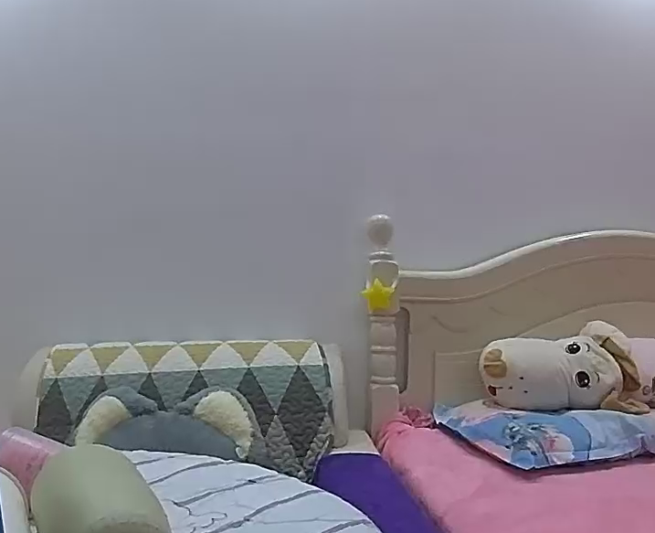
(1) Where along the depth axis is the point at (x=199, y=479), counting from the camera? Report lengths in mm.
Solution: 474 millimetres
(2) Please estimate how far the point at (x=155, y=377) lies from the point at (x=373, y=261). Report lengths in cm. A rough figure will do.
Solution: 59 centimetres
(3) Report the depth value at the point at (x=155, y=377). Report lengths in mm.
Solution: 1181 millimetres
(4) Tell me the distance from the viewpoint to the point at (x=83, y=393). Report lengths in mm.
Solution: 1137 millimetres
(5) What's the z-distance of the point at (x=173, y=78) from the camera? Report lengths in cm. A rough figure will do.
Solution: 141 centimetres
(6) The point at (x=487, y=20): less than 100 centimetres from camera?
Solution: Nope
